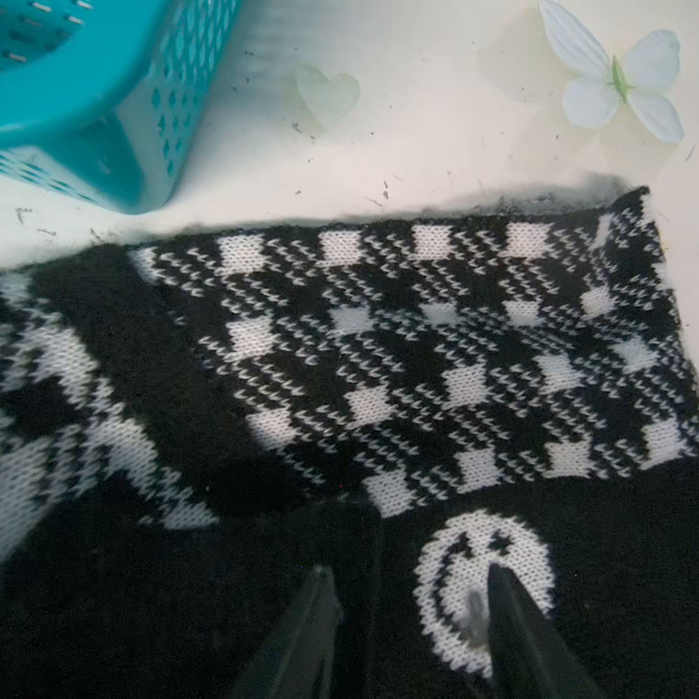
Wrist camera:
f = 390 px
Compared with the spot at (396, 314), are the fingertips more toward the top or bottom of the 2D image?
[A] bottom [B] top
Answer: A
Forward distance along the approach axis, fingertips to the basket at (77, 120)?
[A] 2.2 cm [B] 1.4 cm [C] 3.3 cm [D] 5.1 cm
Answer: C
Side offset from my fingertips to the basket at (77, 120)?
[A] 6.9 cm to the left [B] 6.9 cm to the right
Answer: A
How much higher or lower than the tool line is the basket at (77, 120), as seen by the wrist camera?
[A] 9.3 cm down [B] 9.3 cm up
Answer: B
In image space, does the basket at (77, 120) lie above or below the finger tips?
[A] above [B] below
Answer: A
